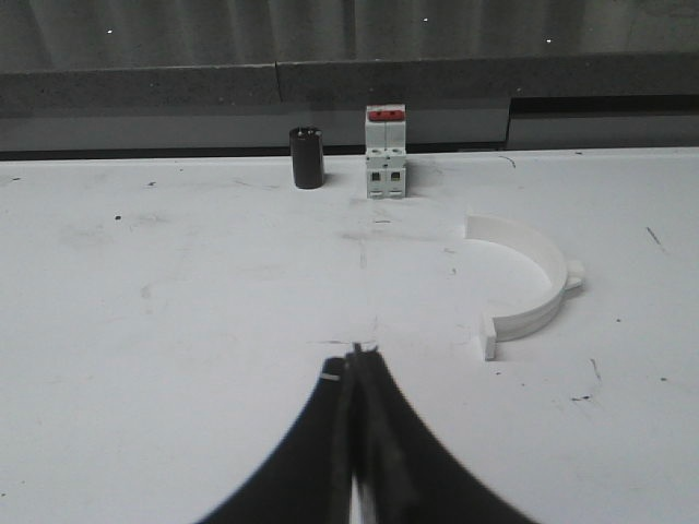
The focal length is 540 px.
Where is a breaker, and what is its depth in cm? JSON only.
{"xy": [384, 124], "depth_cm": 46.4}
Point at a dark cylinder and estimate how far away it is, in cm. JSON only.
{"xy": [304, 139], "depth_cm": 48.7}
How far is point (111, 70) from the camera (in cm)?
52.9
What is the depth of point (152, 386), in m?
0.317
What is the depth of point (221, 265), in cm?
41.6
